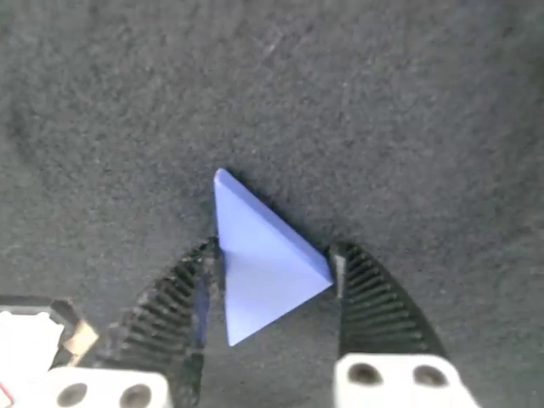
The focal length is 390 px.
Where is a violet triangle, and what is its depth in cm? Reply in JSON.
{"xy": [259, 255], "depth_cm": 12.5}
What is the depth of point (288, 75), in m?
0.10
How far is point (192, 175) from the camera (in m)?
0.12
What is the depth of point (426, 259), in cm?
12.3
